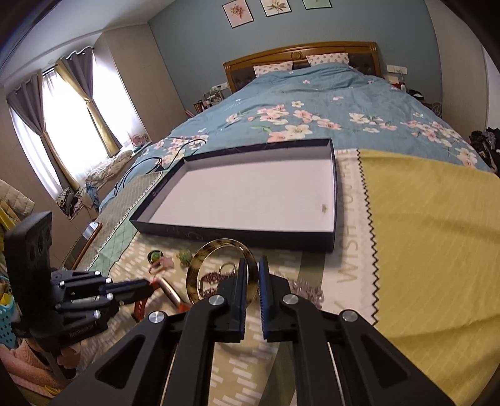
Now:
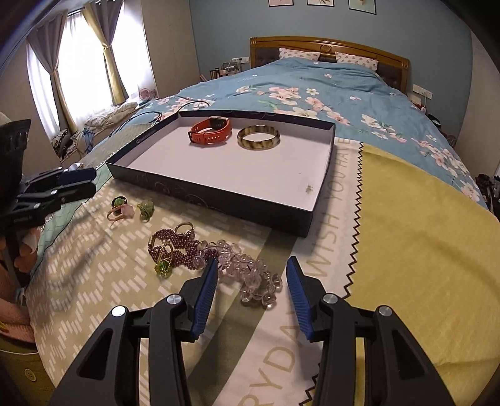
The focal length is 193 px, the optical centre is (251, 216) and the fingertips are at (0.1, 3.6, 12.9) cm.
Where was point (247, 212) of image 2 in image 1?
[279, 243]
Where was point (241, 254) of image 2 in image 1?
[284, 278]
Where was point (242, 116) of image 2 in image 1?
[246, 150]
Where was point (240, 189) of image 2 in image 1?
[267, 224]
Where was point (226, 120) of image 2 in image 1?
[233, 158]
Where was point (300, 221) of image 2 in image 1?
[325, 240]
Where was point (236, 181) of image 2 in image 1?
[261, 217]
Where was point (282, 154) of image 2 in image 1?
[291, 179]
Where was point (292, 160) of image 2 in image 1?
[302, 182]
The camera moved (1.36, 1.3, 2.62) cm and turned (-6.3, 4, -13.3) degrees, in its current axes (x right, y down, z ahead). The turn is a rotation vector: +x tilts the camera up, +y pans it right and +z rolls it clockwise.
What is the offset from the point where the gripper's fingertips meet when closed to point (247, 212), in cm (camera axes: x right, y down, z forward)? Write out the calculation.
In image 1: (279, 243)
Lens distortion: small
Corrected for the turn = (279, 243) rotated by (6.3, -4, 13.3) degrees = (261, 226)
Shift in x = 261 - 247 = 14 px
Pixels from centre = 261 - 251 = 10 px
Depth = (focal length * move right - pixels from centre * move ahead) / shift = (193 * 1.36 - 10 * 2.62) / 14 = (262.48 - 26.2) / 14 = 236.28 / 14 = 16.9 cm
Right of the camera = (x - centre x) * depth / focal length = (247 - 251) * 16.9 / 193 = -0.4 cm
Down from the camera = (y - centre y) * depth / focal length = (212 - 216) * 16.9 / 193 = -0.4 cm
From the fingertips = (right, down, depth) - fingertips = (-0.4, -0.4, 16.9) - (0.1, 3.6, 12.9) = (-0.5, -4.0, 4.0) cm
Between the fingers? no
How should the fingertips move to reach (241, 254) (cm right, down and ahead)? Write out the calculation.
In image 1: (284, 278)
Lens distortion: small
Corrected for the turn = (284, 278) rotated by (6.3, -4, 13.3) degrees = (257, 259)
Shift in x = 257 - 241 = 16 px
Pixels from centre = 257 - 251 = 6 px
Depth = (focal length * move right - pixels from centre * move ahead) / shift = (193 * 1.36 - 6 * 2.62) / 16 = (262.48 - 15.72) / 16 = 246.76 / 16 = 15.4 cm
Right of the camera = (x - centre x) * depth / focal length = (241 - 251) * 15.4 / 193 = -0.8 cm
Down from the camera = (y - centre y) * depth / focal length = (254 - 216) * 15.4 / 193 = 3.0 cm
From the fingertips = (right, down, depth) - fingertips = (-0.8, 3.0, 15.4) - (0.1, 3.6, 12.9) = (-0.9, -0.6, 2.5) cm
Between the fingers? no
